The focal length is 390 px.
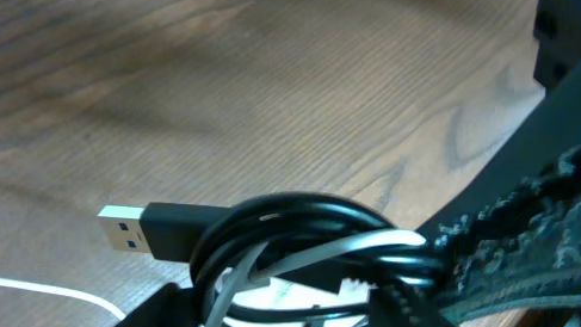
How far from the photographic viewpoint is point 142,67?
27.7cm

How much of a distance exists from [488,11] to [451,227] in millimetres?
373

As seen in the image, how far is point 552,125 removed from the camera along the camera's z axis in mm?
90

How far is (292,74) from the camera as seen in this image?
31.4cm

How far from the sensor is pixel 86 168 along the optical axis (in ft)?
0.849

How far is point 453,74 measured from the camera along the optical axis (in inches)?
14.42

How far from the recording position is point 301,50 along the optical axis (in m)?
0.318

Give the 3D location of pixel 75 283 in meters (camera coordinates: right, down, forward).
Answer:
(-0.141, 0.078, 0.250)

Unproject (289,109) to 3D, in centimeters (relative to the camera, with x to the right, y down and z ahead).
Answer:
(-0.1, -4.3, 31.0)

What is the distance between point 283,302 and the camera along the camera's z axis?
29.1 centimetres

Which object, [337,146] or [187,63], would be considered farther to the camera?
[337,146]

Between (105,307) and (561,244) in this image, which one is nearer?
(561,244)

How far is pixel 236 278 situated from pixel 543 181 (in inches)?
2.98

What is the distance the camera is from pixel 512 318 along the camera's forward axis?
36.0cm

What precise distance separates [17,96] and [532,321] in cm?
46.9

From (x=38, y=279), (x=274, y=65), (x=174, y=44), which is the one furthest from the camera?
(x=274, y=65)

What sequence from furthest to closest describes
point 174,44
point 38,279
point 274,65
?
point 274,65 > point 174,44 > point 38,279

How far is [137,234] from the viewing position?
0.407ft

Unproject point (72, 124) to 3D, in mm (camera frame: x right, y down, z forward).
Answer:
(-147, -26, 259)

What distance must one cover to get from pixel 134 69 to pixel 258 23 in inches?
4.03

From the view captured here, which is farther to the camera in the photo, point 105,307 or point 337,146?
point 337,146

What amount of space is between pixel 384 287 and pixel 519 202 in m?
0.037
